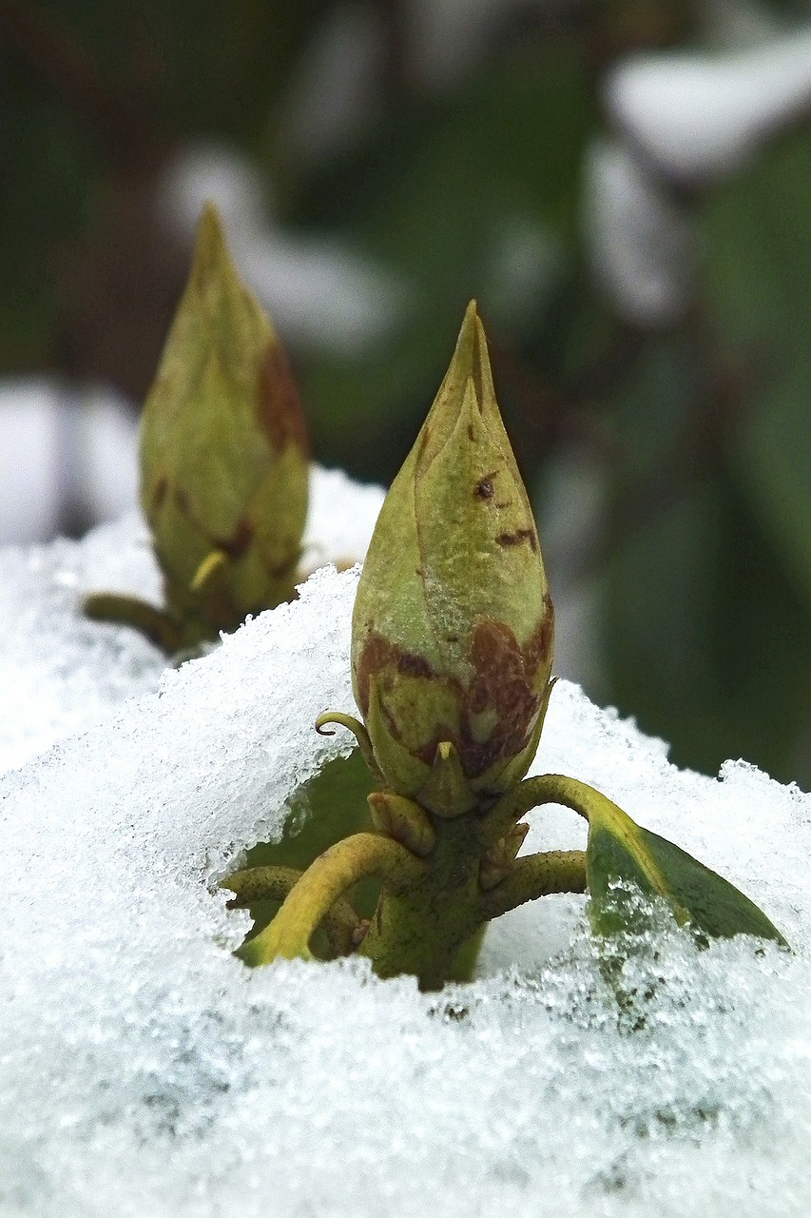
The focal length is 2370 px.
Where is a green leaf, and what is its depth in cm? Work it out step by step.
Position in the image: (662, 878)
Edge pixels: (588, 844), (785, 944)
Size in the image = sqrt((785 - 588)**2 + (944 - 844)**2) = 221 px
Physical size ~ 1.6 cm
Distance from the camera = focal length * physical size / size in the image = 2370 * 1.6 / 221 = 17.2 cm
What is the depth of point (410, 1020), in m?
0.167
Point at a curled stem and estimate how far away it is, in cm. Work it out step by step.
Position in the image: (330, 890)
Edge pixels: (242, 957), (398, 843)
Size in the image = sqrt((398 - 242)**2 + (957 - 843)**2) = 193 px
Physical size ~ 1.4 cm
Distance from the camera = focal length * physical size / size in the image = 2370 * 1.4 / 193 = 17.2 cm
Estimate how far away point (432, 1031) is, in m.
0.166
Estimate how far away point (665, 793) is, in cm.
20.4
